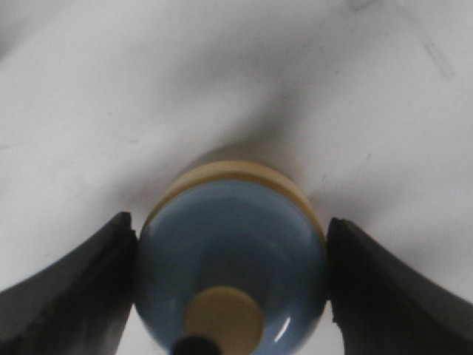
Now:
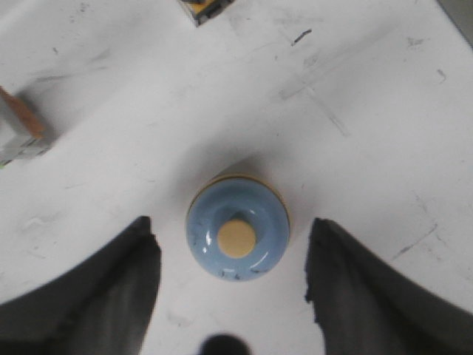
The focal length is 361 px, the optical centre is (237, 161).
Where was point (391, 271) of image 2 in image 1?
on the gripper
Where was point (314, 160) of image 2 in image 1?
[392, 115]
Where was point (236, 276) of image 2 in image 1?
hidden
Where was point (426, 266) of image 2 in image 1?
out of view
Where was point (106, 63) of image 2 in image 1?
out of view
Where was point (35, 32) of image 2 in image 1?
out of view
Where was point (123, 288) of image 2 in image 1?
on the gripper
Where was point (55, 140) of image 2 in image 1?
out of view
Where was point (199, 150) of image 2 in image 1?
[209, 95]
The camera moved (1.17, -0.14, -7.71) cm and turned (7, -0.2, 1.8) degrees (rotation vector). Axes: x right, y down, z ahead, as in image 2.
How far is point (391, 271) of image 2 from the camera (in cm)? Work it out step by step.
Same point in image 1: it moves with the camera, so can't triangulate
Estimated depth ~ 8.6 cm
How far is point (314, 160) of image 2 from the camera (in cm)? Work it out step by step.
Same point in image 1: (392, 115)
Lens distortion: small
Corrected for the turn = (392, 115) rotated by (-7, 0.2, -1.8) degrees = (391, 154)
Shift in x = 391 - 314 = 77 px
Pixels from centre = 391 - 237 = 154 px
Depth = (focal length * move right - pixels from centre * move ahead) / shift = (361 * 1.17 - 154 * (-7.71)) / 77 = (422.37 - (-1187.34)) / 77 = 1609.71 / 77 = 20.9 cm
